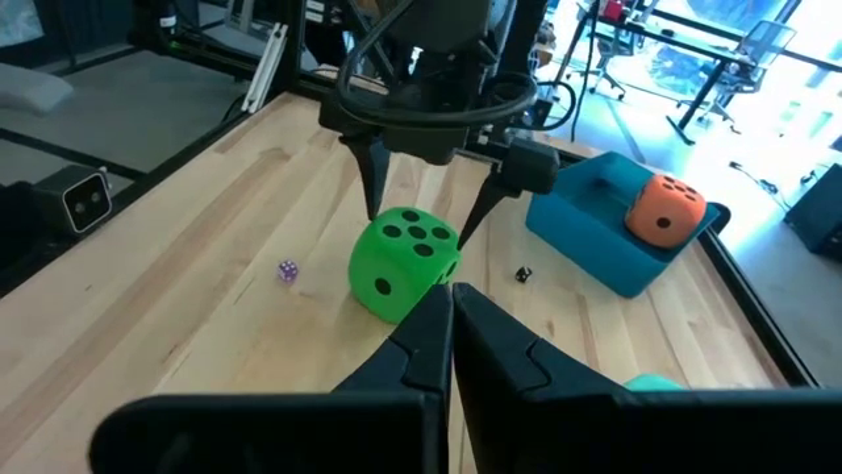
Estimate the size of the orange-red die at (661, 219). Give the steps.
Physical size: about 9.5 cm
Edge pixels: (647, 241), (685, 184)
Apparent size = sqrt((685 - 647)^2 + (241 - 184)^2) = 69 px
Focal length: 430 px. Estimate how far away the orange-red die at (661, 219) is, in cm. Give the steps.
Depth = focal length * physical size / apparent size = 430 * 9.5 / 69 = 59.2 cm
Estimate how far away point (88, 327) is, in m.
0.316
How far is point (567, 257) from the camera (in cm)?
54.8
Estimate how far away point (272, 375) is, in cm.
32.4
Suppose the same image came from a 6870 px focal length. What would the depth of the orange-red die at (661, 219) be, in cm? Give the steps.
Depth = focal length * physical size / apparent size = 6870 * 9.5 / 69 = 945.9 cm
